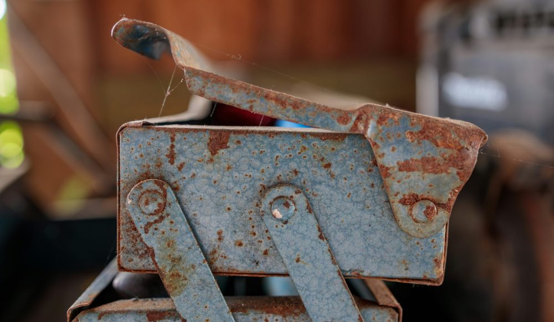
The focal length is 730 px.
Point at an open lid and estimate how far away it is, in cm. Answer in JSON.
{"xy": [389, 132], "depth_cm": 22.6}
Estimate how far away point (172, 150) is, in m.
0.23
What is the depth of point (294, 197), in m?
0.23
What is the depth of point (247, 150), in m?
0.23
